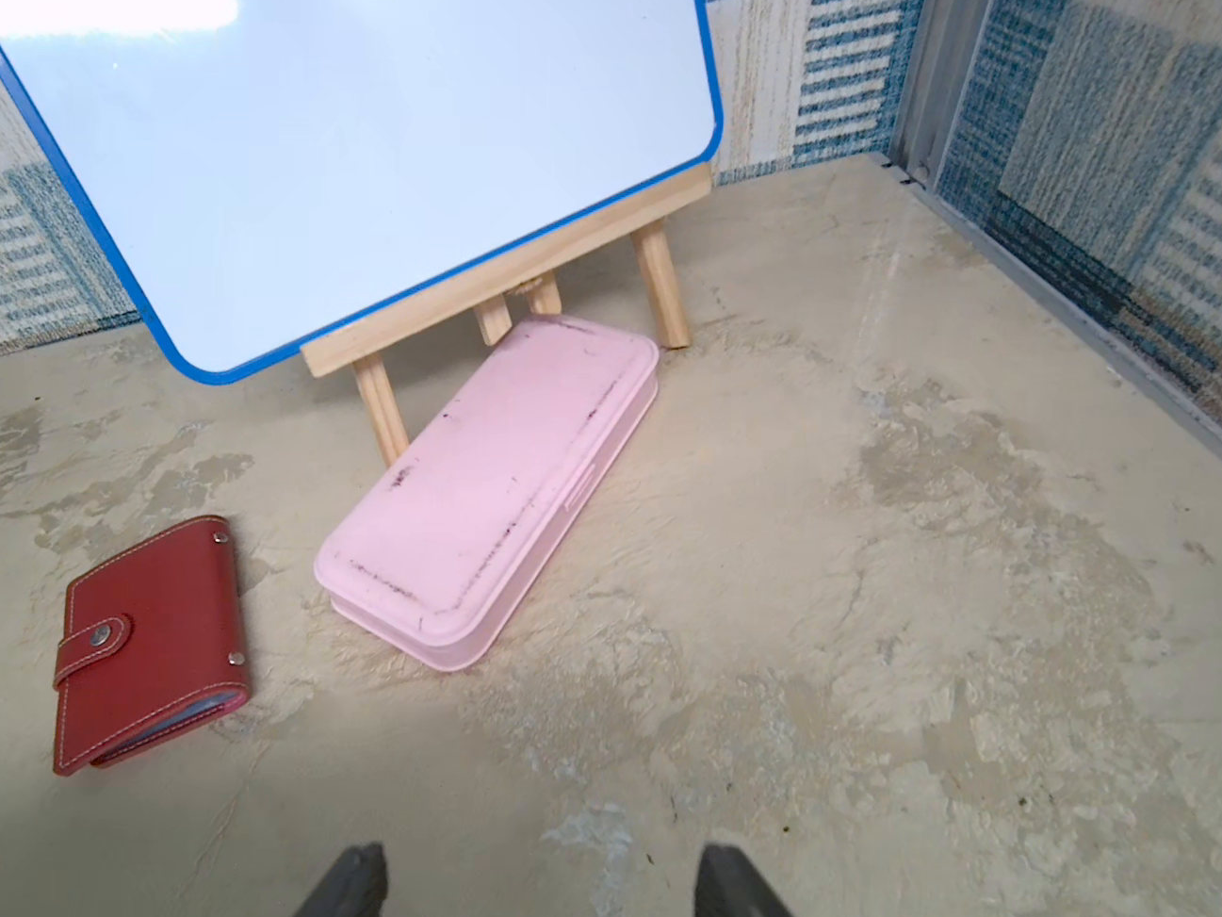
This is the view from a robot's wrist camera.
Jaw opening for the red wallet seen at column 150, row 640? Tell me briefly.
Maybe 8.6 centimetres.
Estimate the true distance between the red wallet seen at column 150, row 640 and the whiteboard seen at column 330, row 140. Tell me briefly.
Around 22.2 centimetres, point to point.
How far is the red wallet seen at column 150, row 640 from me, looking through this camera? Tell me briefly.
Somewhere near 29.0 centimetres.
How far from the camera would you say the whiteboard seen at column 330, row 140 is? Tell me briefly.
It's roughly 27.5 centimetres from the lens.
